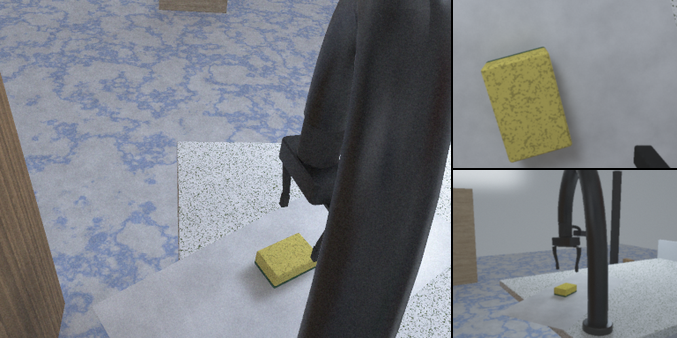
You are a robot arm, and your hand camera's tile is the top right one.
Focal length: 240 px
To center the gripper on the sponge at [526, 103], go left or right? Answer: left
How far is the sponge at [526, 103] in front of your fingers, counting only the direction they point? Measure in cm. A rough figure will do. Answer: 6 cm
